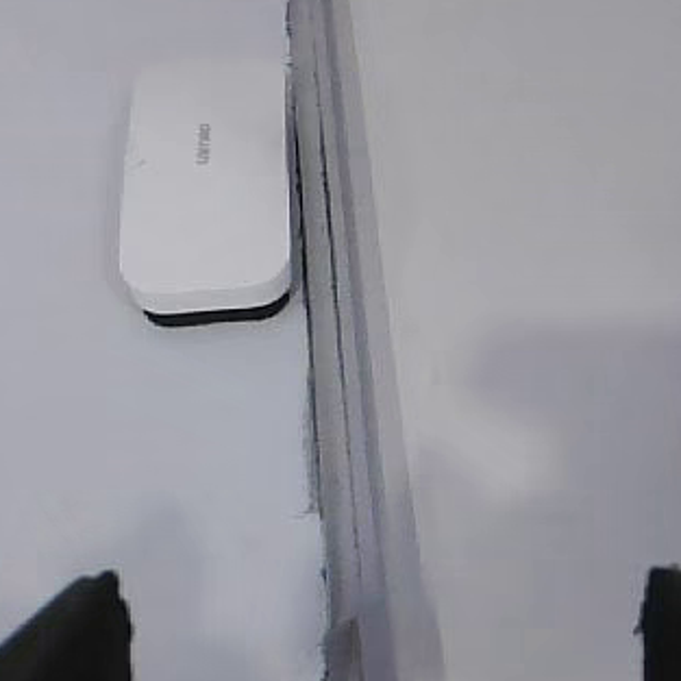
(1) What's the broad white eraser's width (mm)? Tell me briefly.
Solution: The broad white eraser: about 61mm.
(2) what is distance of the broad white eraser to the camera
(in mm) Tell me briefly.
Solution: Approximately 394mm.
